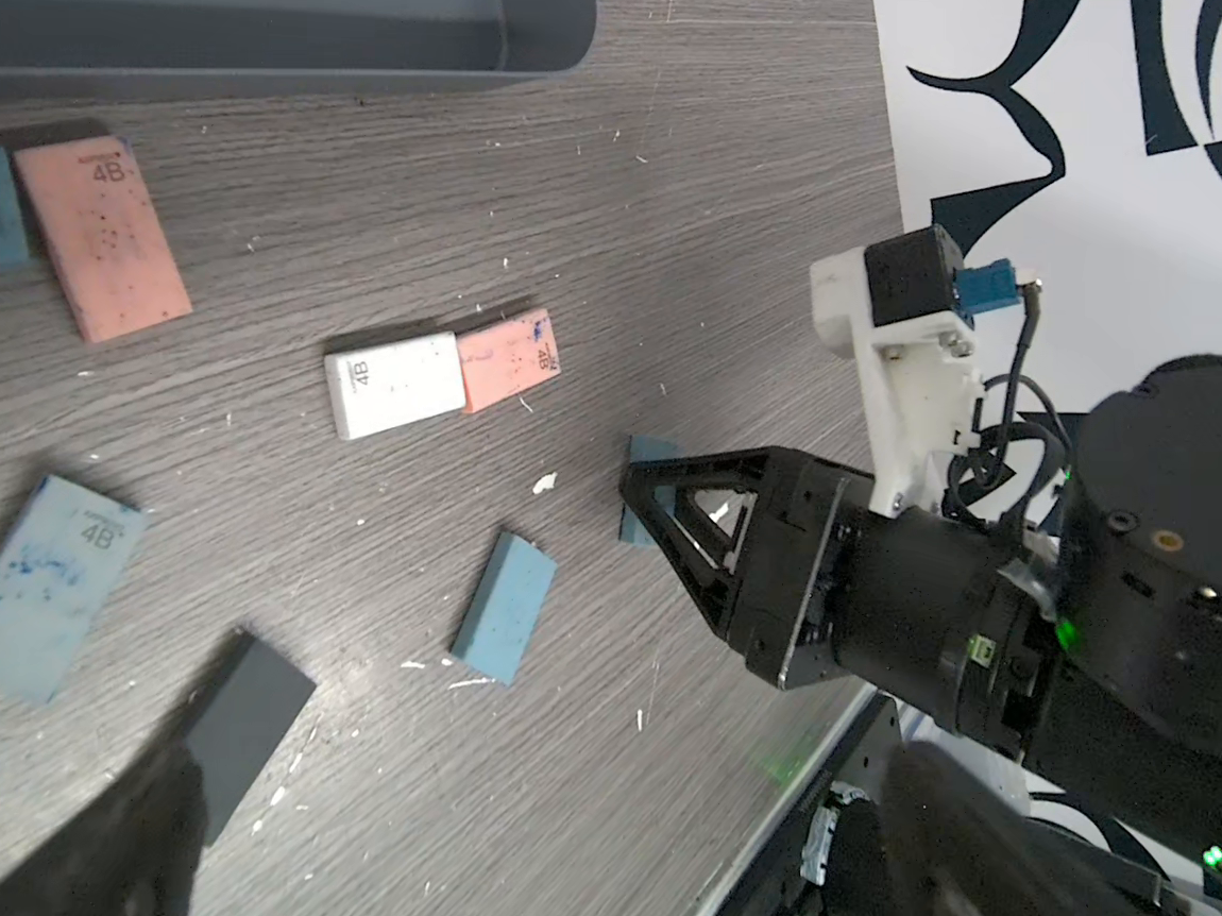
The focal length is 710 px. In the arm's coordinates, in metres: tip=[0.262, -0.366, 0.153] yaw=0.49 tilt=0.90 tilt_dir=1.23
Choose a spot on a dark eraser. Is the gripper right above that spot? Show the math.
Dark eraser: at (252, 708)
Where the gripper would land: (193, 617)
Gap right in the picture ≈ 0.015 m
Gap up in the picture ≈ -0.024 m
Picture right, in the arm's axes = (cos(yaw), sin(yaw)) = (cos(0.49), sin(0.49)) = (0.882, 0.471)
Picture up, in the arm's axes = (-sin(yaw), cos(yaw)) = (-0.471, 0.882)
Move = gap right × picture right + gap up × picture up = 0.015 × (0.882, 0.471) + (-0.024) × (-0.471, 0.882) = (0.025, -0.014) m
New position = tip + move = (0.262, -0.366) + (0.025, -0.014) = (0.287, -0.380) m
Distance to move = √(0.025² + (-0.014)²) = 0.029 m
Lined up (within 0.02 m)? 0.029 ≥ 0.02, so no
